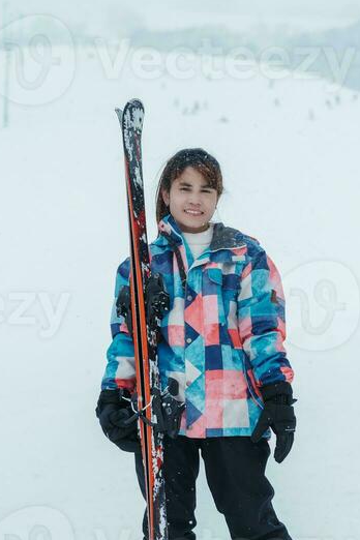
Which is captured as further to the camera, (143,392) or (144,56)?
(144,56)

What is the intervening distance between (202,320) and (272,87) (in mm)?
20294

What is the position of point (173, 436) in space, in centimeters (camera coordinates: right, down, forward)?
(-3, 62, 300)

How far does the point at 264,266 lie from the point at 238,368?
0.41m

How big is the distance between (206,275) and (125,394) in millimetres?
572

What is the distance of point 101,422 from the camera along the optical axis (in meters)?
3.16

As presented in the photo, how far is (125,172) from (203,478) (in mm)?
2775

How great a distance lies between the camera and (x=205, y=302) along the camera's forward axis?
3074 millimetres

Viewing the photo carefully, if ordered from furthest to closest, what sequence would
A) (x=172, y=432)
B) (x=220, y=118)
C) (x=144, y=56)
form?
(x=220, y=118), (x=144, y=56), (x=172, y=432)

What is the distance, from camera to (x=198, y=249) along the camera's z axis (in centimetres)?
319

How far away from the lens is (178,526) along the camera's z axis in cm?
310

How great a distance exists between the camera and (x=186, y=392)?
3.03 meters

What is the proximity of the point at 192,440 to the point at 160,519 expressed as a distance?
1.06 ft

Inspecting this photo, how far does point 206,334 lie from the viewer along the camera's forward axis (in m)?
3.06

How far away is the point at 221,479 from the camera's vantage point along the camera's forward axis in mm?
3024

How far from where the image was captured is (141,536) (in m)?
4.56

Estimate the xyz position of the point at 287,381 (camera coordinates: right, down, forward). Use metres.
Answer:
(0.40, 0.41, 2.95)

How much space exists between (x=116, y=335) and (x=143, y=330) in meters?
0.27

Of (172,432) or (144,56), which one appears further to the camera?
(144,56)

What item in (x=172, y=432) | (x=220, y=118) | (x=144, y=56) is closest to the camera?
(x=172, y=432)

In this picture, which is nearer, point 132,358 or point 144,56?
point 132,358

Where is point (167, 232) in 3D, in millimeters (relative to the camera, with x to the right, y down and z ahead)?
(-50, -147, 3187)

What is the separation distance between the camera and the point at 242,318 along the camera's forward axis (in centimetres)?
308
